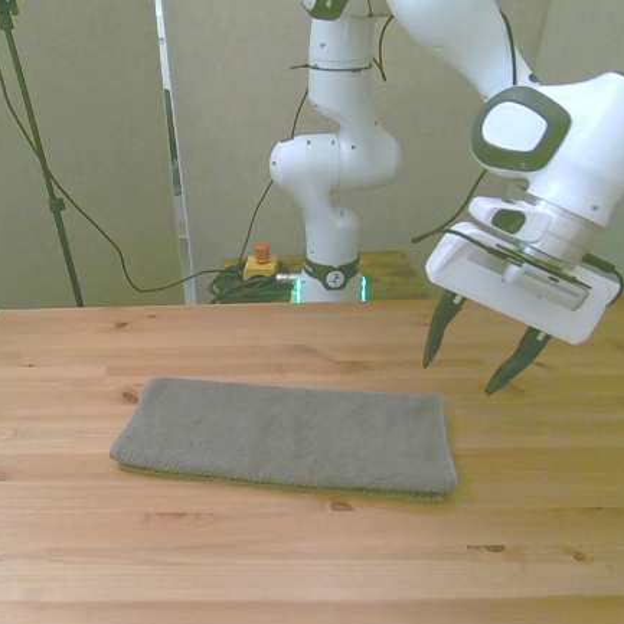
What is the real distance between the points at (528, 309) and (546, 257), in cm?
6.3
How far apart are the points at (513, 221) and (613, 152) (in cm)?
10.3
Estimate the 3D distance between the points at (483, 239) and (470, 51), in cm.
28.3
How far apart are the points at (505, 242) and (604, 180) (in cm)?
10.3
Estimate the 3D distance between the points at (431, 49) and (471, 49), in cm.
4.9
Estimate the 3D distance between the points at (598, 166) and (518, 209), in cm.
7.8
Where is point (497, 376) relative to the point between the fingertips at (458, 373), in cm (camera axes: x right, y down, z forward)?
4.2, 0.3, -1.2
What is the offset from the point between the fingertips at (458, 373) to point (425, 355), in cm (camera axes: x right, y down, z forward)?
-4.3, -2.3, -0.8
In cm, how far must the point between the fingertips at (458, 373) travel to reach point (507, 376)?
5.5
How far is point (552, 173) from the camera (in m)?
0.578
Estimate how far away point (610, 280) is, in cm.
62.2
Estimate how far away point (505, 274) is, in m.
0.621
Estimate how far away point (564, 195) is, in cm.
56.8
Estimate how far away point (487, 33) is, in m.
0.698
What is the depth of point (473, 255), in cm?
62.0
